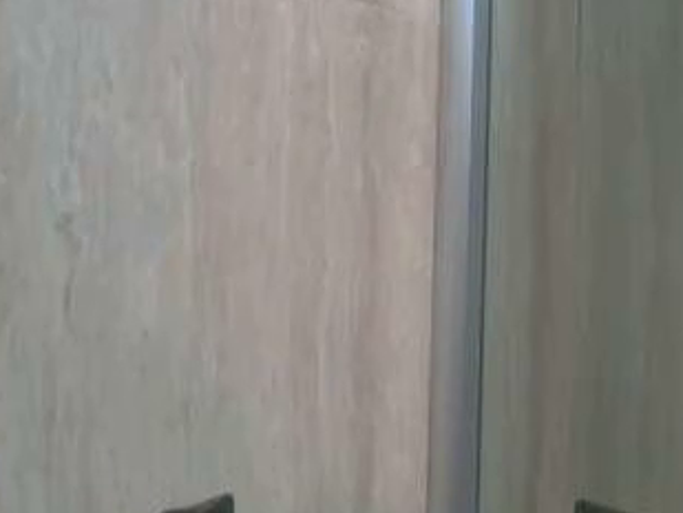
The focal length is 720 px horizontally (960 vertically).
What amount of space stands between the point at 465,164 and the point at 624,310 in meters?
0.18

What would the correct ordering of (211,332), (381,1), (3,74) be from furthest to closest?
(381,1) > (211,332) > (3,74)

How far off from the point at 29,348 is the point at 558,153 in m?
0.43

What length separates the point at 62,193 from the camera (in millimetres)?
487

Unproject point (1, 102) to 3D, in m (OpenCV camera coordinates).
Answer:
(-0.216, -0.073, 0.462)

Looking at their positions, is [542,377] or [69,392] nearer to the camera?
[69,392]

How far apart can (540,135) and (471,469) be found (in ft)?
0.79

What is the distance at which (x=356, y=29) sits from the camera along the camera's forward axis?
24.86 inches

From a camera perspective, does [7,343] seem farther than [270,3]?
No

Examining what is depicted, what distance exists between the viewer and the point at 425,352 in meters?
0.69

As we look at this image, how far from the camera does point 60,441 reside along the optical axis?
19.30 inches

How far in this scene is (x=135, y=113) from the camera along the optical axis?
20.29 inches

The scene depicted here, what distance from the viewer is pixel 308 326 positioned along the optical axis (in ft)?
2.00

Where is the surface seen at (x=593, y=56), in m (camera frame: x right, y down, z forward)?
(0.210, -0.125, 0.591)

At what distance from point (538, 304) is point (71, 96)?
0.40m

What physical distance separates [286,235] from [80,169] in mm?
168

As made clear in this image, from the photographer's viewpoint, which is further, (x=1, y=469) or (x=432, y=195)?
(x=432, y=195)

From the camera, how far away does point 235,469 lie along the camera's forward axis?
571mm

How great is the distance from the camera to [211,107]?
54.9cm

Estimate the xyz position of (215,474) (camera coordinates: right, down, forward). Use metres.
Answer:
(-0.099, 0.128, 0.560)

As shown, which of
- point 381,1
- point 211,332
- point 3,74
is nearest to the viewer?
point 3,74

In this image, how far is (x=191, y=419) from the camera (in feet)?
1.79

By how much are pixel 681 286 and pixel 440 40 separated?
0.939ft
